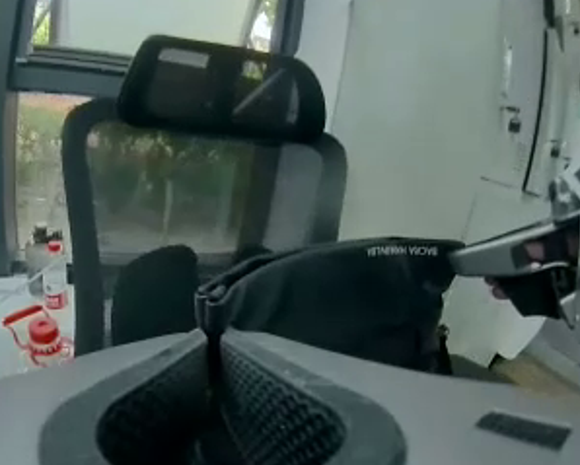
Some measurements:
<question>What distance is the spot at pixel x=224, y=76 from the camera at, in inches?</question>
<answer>17.4 inches</answer>
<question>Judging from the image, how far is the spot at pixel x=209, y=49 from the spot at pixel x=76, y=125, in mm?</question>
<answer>253 millimetres</answer>
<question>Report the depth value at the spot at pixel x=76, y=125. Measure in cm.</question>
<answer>34.6 centimetres</answer>
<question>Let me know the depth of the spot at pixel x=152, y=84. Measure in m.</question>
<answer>0.374 metres</answer>
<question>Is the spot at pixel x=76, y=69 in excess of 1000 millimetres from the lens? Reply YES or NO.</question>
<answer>NO</answer>
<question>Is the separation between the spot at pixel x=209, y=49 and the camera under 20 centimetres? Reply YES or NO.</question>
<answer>NO</answer>
